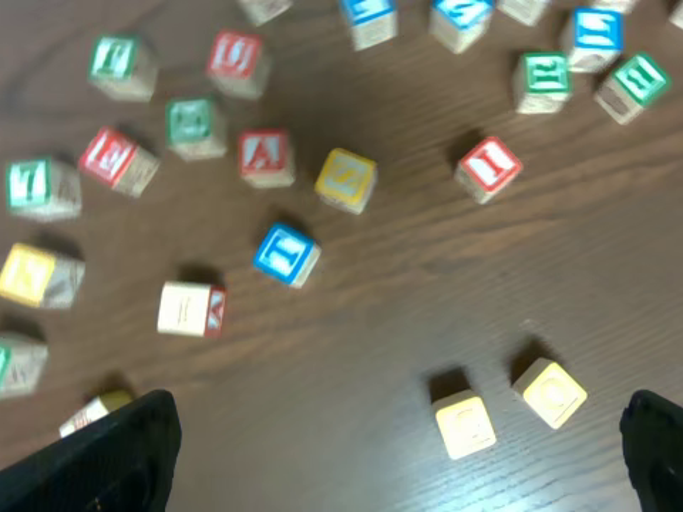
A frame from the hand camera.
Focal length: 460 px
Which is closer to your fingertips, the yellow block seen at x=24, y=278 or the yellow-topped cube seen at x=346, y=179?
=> yellow-topped cube
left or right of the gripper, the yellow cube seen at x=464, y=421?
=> right
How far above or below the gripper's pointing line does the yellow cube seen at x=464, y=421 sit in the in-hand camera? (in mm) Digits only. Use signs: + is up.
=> -142
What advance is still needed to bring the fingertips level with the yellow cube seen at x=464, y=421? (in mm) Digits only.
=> 137
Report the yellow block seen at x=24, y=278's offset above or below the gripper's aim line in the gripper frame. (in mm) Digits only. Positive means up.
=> -69
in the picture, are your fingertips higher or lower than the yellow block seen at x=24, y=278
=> lower
